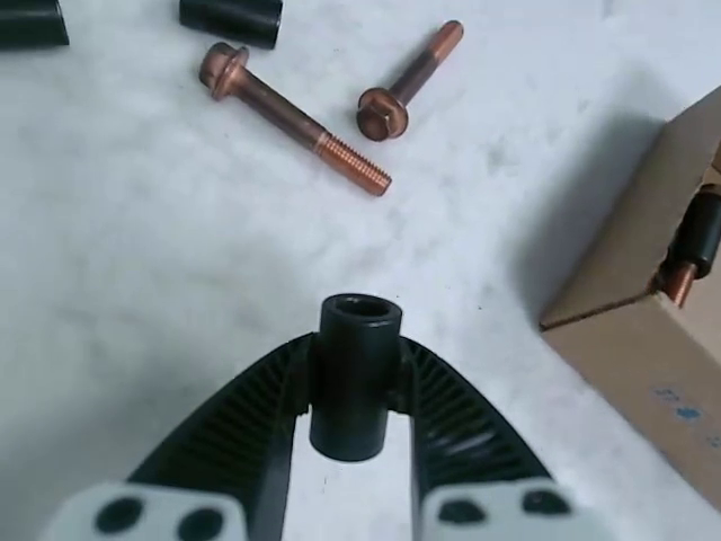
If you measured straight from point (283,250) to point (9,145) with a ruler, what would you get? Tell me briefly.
Roughly 8.4cm in a straight line.
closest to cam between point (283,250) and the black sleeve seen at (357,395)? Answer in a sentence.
The nearer one is the black sleeve seen at (357,395).
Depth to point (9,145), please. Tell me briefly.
Estimated at 14.7cm.
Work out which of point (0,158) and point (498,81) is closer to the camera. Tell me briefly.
Point (0,158).
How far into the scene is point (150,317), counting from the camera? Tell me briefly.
Roughly 14.5cm.
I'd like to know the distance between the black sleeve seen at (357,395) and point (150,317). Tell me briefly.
roughly 6.9cm
